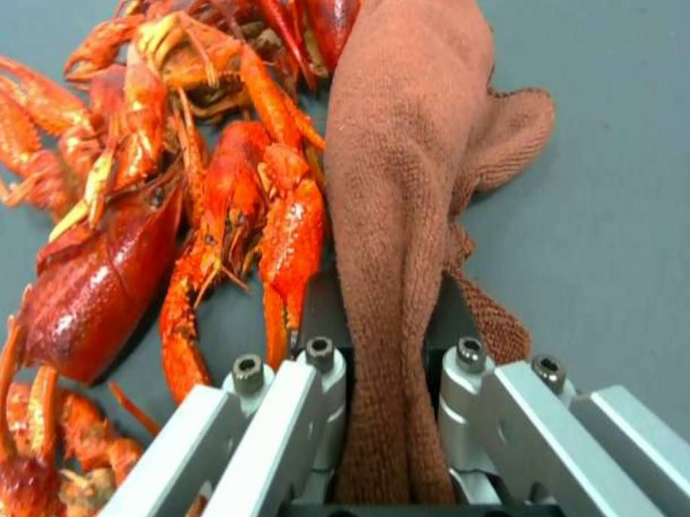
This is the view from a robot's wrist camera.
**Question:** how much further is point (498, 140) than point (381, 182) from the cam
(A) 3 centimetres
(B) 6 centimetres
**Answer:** B

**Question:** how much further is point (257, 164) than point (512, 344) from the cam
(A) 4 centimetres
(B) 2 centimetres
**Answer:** B

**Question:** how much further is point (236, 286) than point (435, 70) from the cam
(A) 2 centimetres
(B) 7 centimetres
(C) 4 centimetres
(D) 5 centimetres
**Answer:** C

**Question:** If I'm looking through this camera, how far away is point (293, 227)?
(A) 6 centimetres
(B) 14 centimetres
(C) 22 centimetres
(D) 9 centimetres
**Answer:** B

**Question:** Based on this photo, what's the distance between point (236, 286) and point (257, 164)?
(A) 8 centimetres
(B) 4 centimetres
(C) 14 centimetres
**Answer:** B

